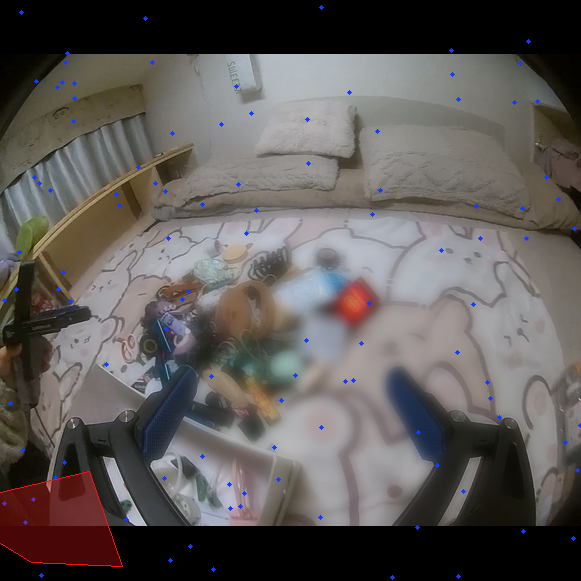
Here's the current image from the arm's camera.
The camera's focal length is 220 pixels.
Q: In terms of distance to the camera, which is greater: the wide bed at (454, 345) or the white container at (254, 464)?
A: The wide bed
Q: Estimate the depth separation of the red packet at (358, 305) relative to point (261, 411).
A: Approx. 8.5 centimetres
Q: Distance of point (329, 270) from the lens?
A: Approx. 46.5 centimetres
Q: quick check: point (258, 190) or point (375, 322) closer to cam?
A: Point (375, 322)
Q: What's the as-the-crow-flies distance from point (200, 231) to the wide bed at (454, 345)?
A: Approx. 79.6 centimetres
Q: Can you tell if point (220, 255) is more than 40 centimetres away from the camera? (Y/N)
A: Y
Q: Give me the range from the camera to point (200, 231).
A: Approx. 72.0 centimetres
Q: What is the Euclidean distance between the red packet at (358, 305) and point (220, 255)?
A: Approx. 41.1 centimetres
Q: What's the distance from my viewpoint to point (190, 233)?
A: Approx. 72.8 centimetres
